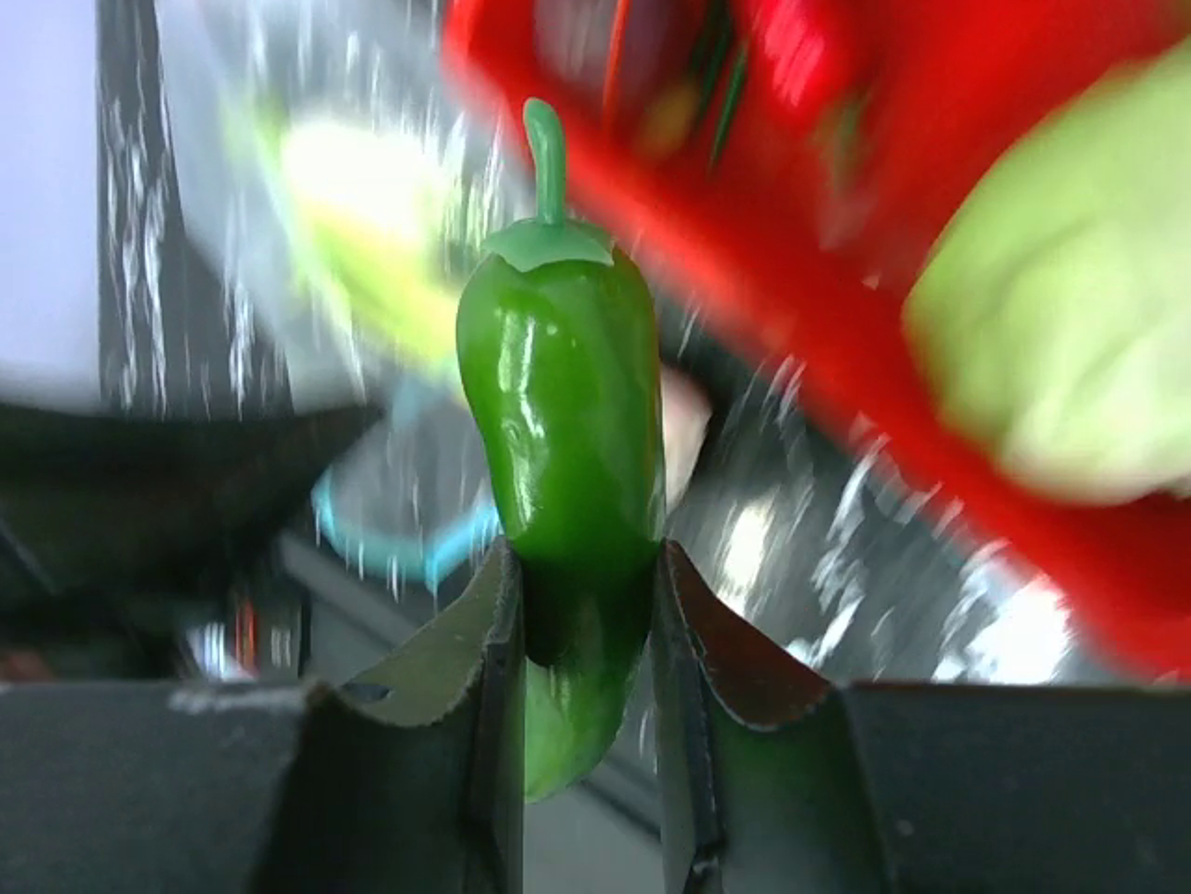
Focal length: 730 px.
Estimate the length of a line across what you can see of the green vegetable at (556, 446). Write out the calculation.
Actual size ≈ 3.0 cm
Edge pixels: (487, 456), (660, 432)
Apparent size = √((660 − 487)² + (456 − 432)²) = 175 px
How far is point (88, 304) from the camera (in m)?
0.65
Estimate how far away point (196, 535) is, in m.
0.17
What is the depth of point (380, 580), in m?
0.44
